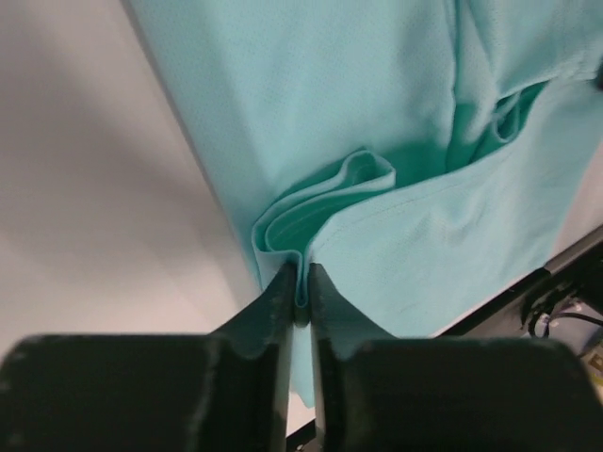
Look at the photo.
Input: Tell me the distance from the viewpoint to the surface at (189, 209). Measure in cm.
Output: about 13.7 centimeters
Input: Tell me the distance from the viewpoint to the surface at (159, 317). Measure in cm.
Output: about 16.2 centimeters
Input: Tell me the distance from the viewpoint to the surface at (122, 181). Measure in cm.
Output: about 11.9 centimeters
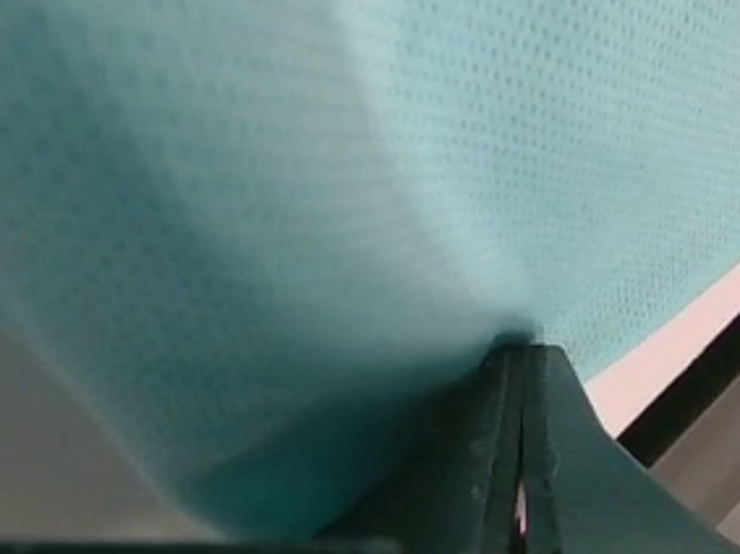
Input: Tell me the distance from the viewpoint to the surface at (563, 192). Measure in cm.
Output: about 12.5 centimeters
Input: Tell me the distance from the viewpoint to the surface at (636, 40). Measure in cm.
Output: about 11.5 centimeters
Input: Tell me the distance from the viewpoint to the surface at (427, 309). Measure in cm.
Output: about 11.6 centimeters
